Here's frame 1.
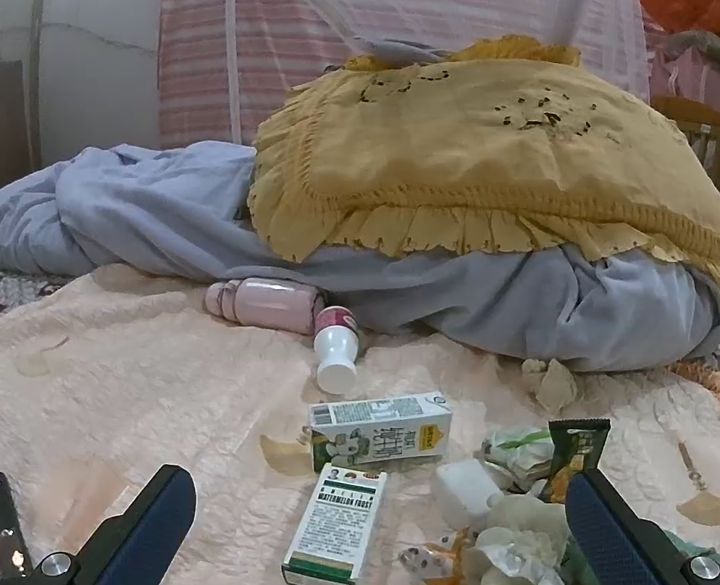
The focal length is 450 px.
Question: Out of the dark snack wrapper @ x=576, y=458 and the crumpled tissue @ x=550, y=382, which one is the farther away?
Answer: crumpled tissue

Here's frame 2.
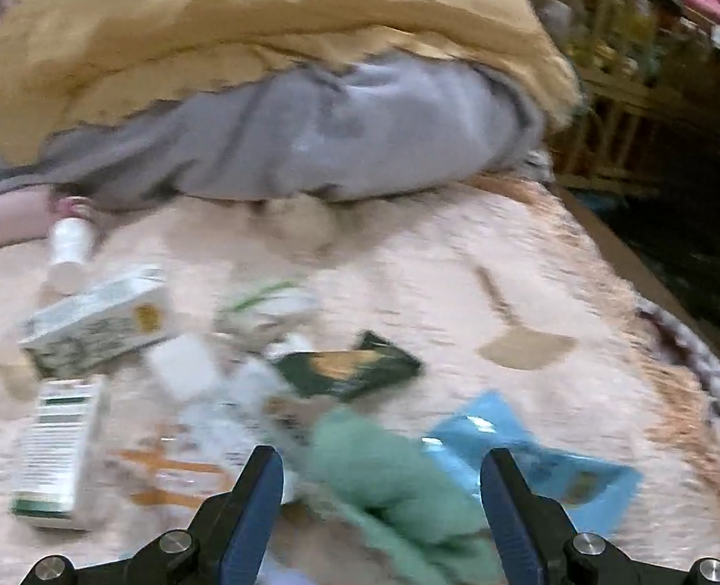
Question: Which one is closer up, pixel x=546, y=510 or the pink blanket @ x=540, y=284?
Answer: pixel x=546, y=510

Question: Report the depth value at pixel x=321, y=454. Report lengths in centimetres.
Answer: 19.9

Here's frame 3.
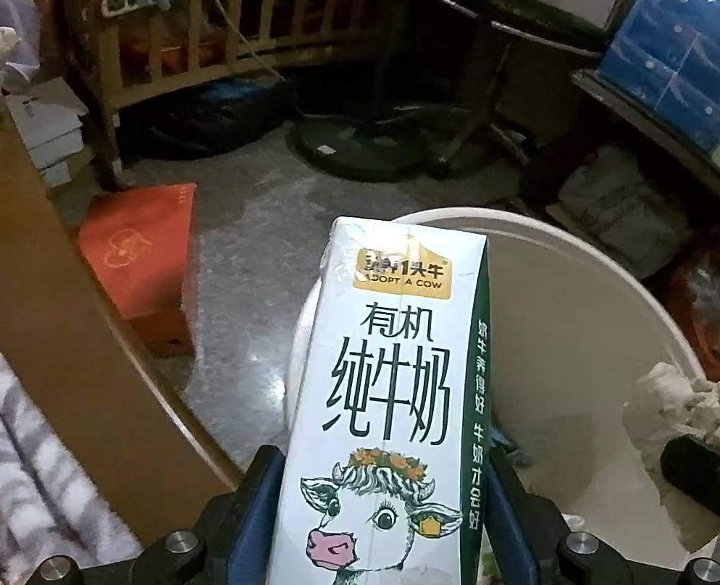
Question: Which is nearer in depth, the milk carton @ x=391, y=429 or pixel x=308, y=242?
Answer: milk carton @ x=391, y=429

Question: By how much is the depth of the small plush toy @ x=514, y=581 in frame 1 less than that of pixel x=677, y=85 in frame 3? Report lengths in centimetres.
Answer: 40.9

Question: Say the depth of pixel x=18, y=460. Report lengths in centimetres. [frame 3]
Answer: 11.9

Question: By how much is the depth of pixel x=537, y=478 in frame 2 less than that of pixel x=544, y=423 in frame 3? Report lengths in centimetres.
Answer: 17.3

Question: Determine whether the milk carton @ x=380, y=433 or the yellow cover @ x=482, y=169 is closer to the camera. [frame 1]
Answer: milk carton

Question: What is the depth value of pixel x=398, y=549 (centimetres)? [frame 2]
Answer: 16.4

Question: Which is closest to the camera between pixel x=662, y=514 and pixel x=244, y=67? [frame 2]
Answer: pixel x=662, y=514

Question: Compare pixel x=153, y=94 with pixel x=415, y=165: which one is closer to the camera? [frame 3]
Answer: pixel x=153, y=94

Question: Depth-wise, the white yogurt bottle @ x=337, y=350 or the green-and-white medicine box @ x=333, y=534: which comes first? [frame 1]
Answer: green-and-white medicine box

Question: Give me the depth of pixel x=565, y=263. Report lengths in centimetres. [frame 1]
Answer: 45.3

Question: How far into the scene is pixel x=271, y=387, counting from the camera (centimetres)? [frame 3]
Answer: 69.2

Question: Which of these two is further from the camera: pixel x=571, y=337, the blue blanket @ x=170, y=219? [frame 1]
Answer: blue blanket @ x=170, y=219

